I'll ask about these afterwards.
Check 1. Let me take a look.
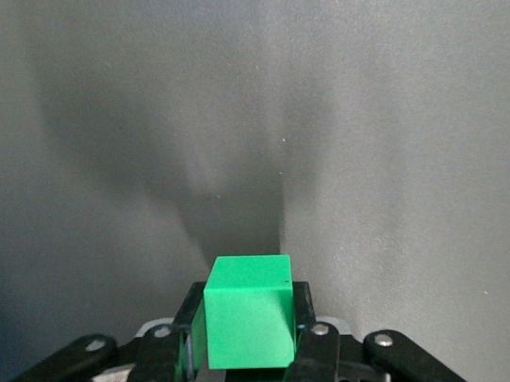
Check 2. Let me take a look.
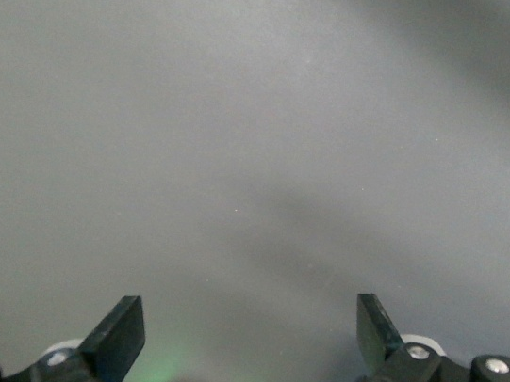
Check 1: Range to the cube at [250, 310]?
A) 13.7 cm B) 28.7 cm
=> A) 13.7 cm
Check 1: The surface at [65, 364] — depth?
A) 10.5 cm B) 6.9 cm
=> A) 10.5 cm
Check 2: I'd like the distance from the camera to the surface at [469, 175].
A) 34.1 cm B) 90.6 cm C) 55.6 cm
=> C) 55.6 cm
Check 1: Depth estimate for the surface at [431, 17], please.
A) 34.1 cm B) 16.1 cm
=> B) 16.1 cm
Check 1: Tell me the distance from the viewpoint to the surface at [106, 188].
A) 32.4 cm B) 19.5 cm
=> B) 19.5 cm
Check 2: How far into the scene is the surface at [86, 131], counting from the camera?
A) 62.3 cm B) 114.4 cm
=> A) 62.3 cm
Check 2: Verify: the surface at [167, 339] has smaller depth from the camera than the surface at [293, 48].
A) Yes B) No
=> B) No
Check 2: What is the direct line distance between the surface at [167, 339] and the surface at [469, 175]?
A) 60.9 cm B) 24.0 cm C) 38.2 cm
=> A) 60.9 cm
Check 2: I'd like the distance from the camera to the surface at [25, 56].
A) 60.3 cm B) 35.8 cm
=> A) 60.3 cm
